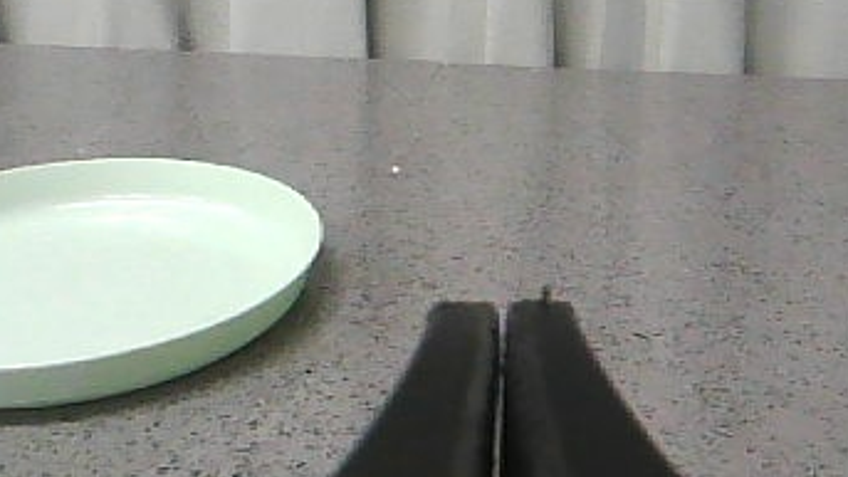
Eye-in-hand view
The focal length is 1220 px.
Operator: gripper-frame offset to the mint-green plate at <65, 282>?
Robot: left: 0.155 meters, down: 0.155 meters, forward: 0.281 meters
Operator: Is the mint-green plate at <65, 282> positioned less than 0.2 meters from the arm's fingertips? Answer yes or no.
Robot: no
